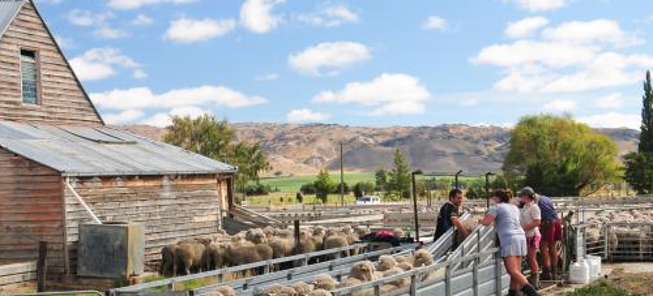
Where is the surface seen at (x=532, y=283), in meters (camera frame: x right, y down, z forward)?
(3.88, 2.56, 14.78)

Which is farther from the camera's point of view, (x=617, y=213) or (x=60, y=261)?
(x=617, y=213)

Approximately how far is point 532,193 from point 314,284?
606 cm

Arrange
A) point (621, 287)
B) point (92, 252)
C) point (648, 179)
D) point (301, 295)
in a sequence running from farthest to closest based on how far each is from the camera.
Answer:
1. point (648, 179)
2. point (92, 252)
3. point (621, 287)
4. point (301, 295)

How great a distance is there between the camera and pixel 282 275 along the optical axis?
1135 centimetres

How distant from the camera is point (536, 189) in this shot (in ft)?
215

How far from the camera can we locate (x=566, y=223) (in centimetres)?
1731

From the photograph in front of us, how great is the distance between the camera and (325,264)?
12285 mm

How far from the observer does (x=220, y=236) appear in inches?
922

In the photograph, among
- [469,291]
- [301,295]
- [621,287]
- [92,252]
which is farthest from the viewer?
[92,252]

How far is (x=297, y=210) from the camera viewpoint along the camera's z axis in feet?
172

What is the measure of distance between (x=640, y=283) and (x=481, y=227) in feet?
17.9

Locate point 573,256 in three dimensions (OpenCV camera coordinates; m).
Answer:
(5.51, 2.42, 17.47)

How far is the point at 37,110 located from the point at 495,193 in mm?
18201

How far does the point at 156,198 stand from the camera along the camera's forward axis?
947 inches

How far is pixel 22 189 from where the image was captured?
20.7m

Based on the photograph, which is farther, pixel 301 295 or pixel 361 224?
pixel 361 224

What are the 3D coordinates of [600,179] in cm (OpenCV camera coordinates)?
(2717, 312, 7793)

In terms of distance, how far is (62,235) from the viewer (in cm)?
2053

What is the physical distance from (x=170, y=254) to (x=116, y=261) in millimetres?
2247

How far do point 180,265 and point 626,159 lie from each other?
6166 centimetres

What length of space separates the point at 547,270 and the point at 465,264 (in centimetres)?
395

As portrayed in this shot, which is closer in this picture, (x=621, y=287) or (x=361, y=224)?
(x=621, y=287)
